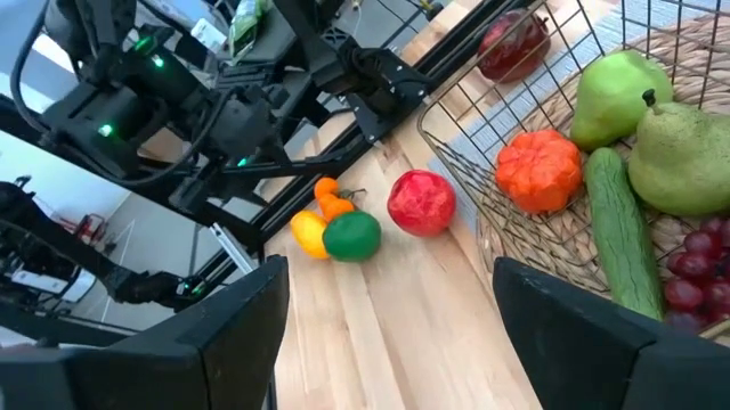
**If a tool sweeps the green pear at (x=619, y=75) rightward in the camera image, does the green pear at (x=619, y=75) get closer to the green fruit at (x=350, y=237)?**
no

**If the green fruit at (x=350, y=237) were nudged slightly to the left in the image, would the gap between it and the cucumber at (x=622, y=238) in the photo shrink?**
no

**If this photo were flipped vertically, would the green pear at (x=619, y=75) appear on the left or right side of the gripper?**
right

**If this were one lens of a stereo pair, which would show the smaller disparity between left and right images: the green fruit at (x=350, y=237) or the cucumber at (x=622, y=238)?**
the green fruit

